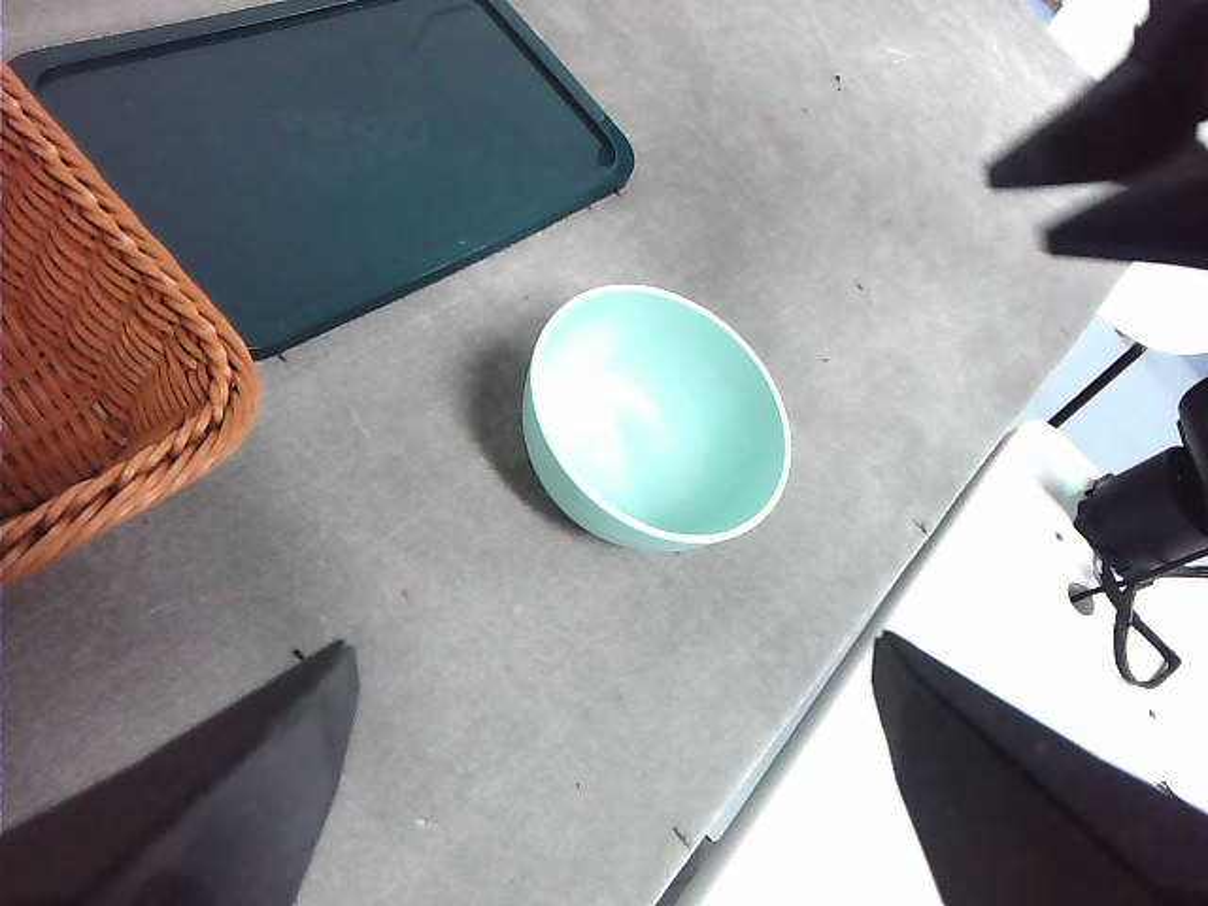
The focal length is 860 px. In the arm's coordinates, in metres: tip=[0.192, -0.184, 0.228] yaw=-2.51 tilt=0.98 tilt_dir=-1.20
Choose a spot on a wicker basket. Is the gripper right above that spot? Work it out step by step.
Wicker basket: at (127, 378)
Going straight down, the gripper lands at: (395, 861)
Error right in the picture ≈ -0.117 m
Error up in the picture ≈ 0.140 m
Picture right, in the arm's axes = (cos(yaw), sin(yaw)) = (cos(-2.51), sin(-2.51)) = (-0.807, -0.590)
Picture up, in the arm's axes = (-sin(yaw), cos(yaw)) = (0.590, -0.807)
Move = error right × picture right + error up × picture up = -0.117 × (-0.807, -0.590) + 0.140 × (0.590, -0.807) = (0.177, -0.044) m
Goal = tip + move = (0.192, -0.184) + (0.177, -0.044) = (0.369, -0.228) m
Distance to move = √(0.177² + (-0.044)²) = 0.182 m
Lined up (within 0.02 m)? 0.182 ≥ 0.02, so no
